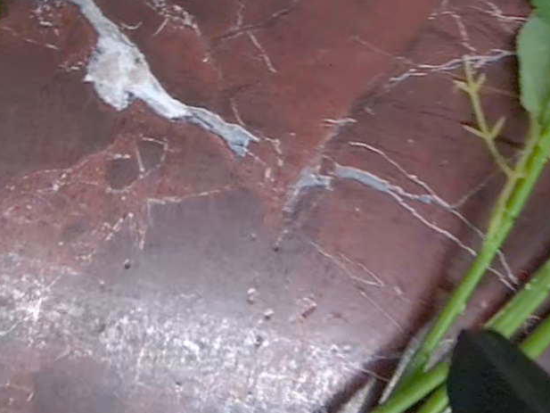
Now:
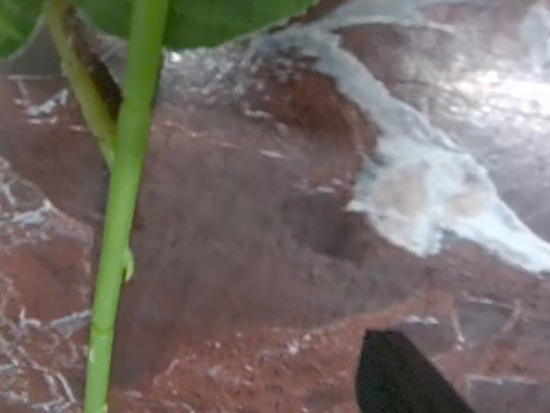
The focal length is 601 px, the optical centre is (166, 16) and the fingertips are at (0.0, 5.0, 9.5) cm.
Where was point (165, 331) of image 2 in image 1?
out of view
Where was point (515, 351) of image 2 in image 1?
[168, 176]
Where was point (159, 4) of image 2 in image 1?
out of view
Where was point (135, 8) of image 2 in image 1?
out of view
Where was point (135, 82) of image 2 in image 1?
out of view
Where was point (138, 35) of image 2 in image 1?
out of view
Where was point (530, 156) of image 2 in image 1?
[158, 50]
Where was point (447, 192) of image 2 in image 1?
[128, 69]
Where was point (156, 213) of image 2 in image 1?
out of view
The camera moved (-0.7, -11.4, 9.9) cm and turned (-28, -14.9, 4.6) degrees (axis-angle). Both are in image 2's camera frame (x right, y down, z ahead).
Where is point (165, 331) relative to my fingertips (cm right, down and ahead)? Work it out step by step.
Same point in image 1: out of view, so can't triangulate
Depth ≈ 12.4 cm
Right of the camera ≈ 0.0 cm
Down from the camera ≈ 6.1 cm
From the fingertips = (right, down, depth) - fingertips = (0.0, 6.1, 12.4) - (0.0, 5.0, 9.5) = (0.0, 1.1, 2.9) cm
If I closed now, would that point be between the fingertips? no
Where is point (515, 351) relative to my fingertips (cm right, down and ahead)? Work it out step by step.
Same point in image 1: (168, 176)
Lens distortion: small
Without the rotation = (168, 176) rotated by (28, 14.9, -4.6) degrees = (332, -132)
Disparity in y = -132 - 351 = -483 px
Pixels from centre = -132 - 16 = -148 px
Depth = (focal length × move down - pixels from centre × move ahead) / disparity = (601 × (-11.4) - (-148) × 9.9) / (-483) = (-6851.4 - (-1465.2)) / (-483) = -5386.2 / (-483) = 11.2 cm
Right of the camera ≈ 6.6 cm
Down from the camera ≈ 5.9 cm
From the fingertips = (right, down, depth) - fingertips = (6.6, 5.9, 11.2) - (0.0, 5.0, 9.5) = (6.6, 0.9, 1.7) cm
If I closed now, would that point be between the fingertips? no
